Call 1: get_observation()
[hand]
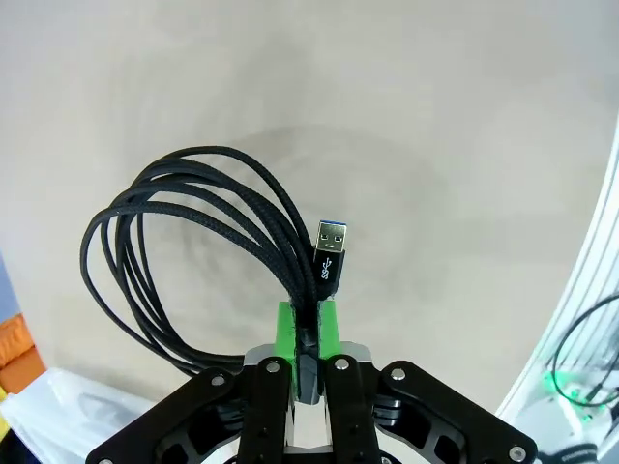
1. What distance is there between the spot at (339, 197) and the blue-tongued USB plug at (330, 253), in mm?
82
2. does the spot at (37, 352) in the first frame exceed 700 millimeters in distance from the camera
Yep.
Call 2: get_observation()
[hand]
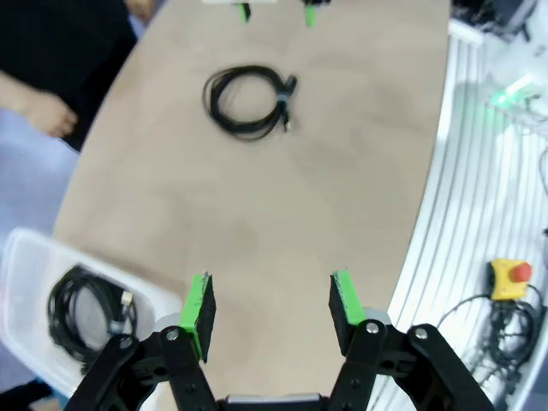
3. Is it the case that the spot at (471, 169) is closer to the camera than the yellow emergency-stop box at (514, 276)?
Nope.
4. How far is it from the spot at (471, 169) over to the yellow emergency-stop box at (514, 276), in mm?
246
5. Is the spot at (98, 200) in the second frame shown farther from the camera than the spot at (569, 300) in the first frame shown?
Yep.
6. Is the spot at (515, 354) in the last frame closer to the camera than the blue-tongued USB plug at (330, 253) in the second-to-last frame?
Nope.
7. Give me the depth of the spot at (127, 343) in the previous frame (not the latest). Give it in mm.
330
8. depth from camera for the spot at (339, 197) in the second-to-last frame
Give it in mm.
228
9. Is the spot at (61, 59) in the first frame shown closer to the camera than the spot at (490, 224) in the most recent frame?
Yep.
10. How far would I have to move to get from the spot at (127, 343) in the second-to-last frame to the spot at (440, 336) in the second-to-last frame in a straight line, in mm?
309
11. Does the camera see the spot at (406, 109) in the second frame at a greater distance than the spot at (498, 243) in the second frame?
Nope.
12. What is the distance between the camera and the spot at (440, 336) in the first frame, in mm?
262
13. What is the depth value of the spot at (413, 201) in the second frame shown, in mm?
438
